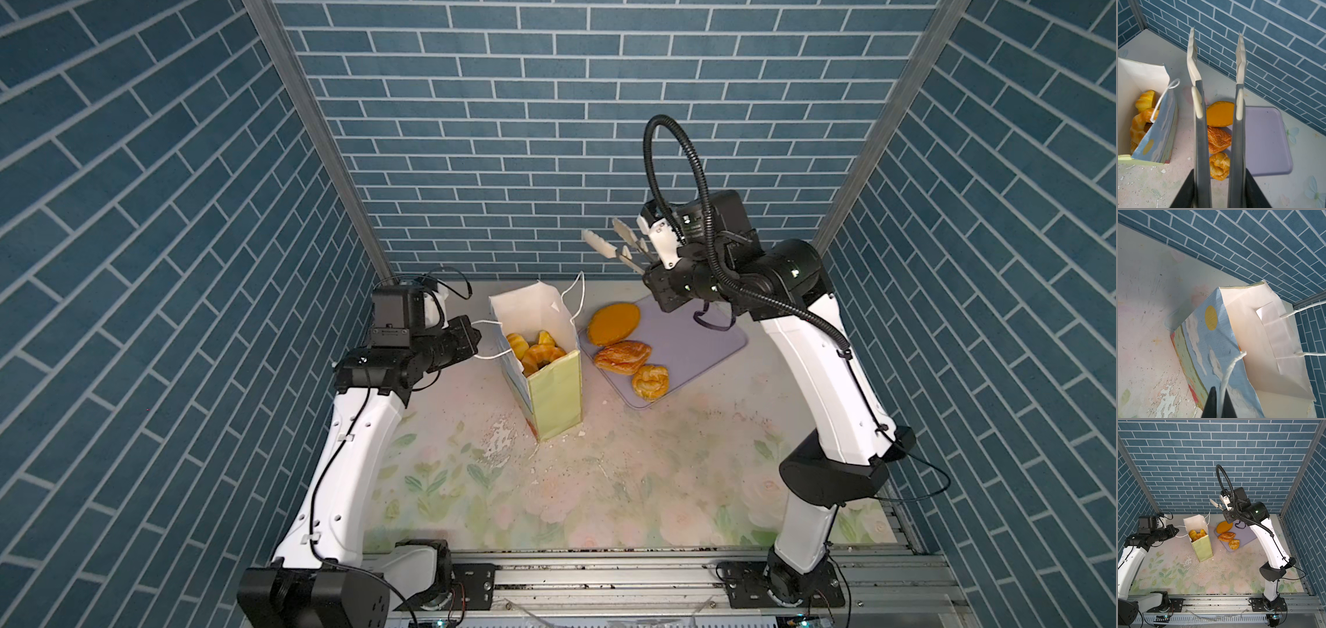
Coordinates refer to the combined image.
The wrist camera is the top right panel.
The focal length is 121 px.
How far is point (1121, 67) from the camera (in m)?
0.286
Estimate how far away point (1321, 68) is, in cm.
38.5
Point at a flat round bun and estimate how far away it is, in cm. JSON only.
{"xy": [1219, 114], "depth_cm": 48.3}
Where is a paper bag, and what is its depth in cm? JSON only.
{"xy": [1121, 97], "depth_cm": 31.3}
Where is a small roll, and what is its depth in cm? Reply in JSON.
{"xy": [1219, 166], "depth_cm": 42.9}
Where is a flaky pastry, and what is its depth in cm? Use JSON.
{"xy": [1218, 139], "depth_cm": 44.4}
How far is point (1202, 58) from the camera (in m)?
0.652
